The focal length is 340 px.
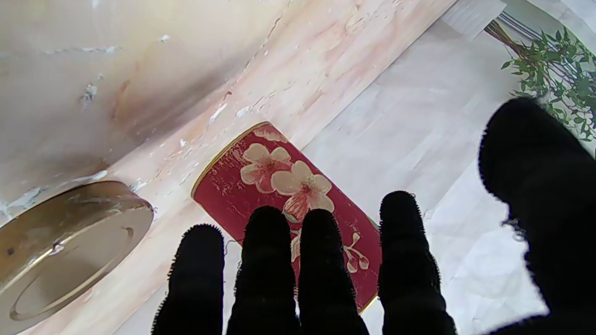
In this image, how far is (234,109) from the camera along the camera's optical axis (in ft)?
0.768

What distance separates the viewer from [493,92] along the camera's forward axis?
721mm

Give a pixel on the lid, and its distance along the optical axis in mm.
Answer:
(44,259), 138 mm

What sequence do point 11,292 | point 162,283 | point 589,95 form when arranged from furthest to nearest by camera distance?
point 589,95
point 162,283
point 11,292

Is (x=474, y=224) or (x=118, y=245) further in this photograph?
(x=474, y=224)

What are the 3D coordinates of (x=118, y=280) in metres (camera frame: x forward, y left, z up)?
(0.314, 0.166, -0.105)

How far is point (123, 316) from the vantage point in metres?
0.439

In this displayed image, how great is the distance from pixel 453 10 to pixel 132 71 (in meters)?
0.861

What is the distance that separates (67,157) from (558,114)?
2.908ft

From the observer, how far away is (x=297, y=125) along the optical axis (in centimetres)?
42.7

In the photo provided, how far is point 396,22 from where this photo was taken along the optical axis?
1.444 feet

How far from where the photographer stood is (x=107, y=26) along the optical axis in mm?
108

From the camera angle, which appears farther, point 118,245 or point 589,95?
point 589,95

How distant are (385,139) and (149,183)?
1.721ft

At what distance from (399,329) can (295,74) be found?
0.730ft

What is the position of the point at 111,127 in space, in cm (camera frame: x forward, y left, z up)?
(14.6, 7.8, 1.7)

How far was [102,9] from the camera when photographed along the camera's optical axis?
103 mm

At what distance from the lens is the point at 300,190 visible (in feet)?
0.900
